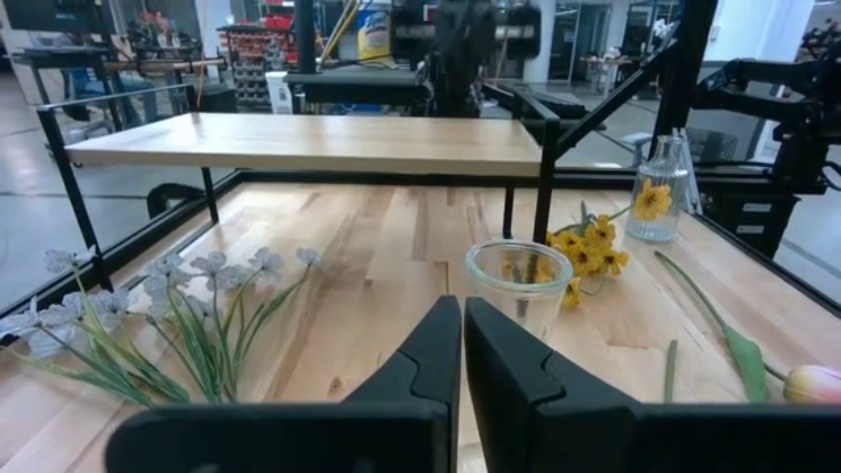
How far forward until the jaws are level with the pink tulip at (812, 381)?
About 0.140 m.
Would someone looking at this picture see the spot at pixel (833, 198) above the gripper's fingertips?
Yes.
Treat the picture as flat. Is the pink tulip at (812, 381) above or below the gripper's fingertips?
Below.
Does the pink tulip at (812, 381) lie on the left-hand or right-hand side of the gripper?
Right.
